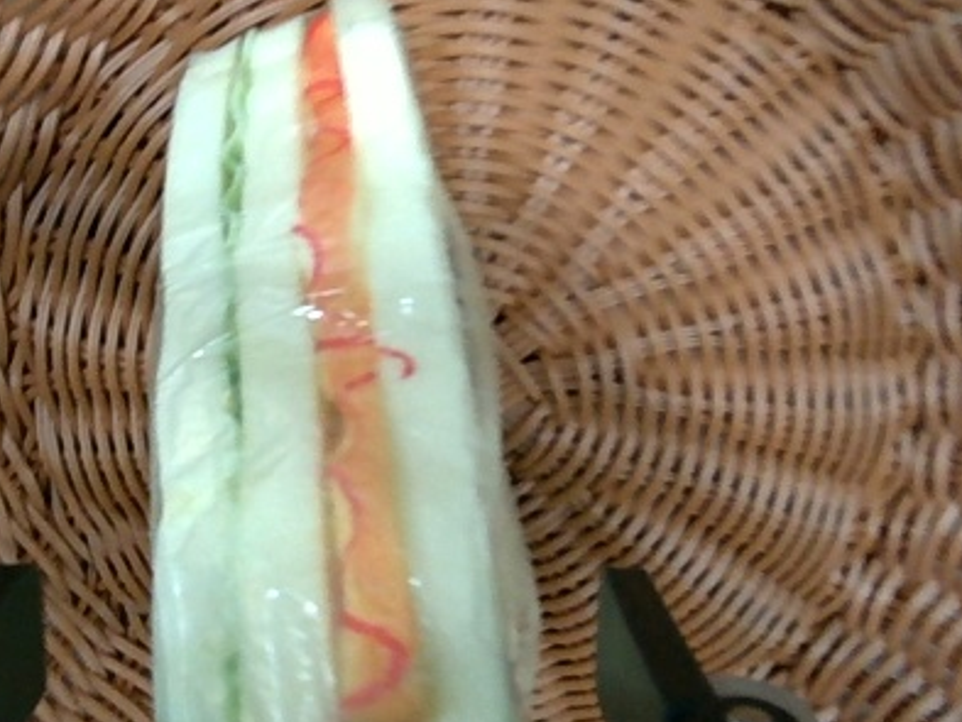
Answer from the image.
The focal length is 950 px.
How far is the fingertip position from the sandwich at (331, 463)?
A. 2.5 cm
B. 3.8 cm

B

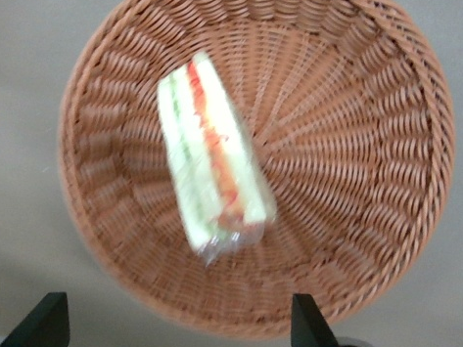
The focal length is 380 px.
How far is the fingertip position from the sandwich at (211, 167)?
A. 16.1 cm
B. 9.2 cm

B

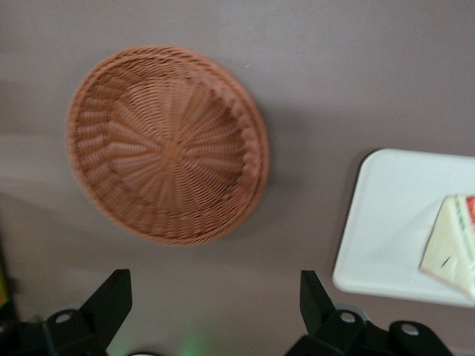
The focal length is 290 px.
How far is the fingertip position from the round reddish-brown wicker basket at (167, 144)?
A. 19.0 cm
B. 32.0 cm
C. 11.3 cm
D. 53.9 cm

B

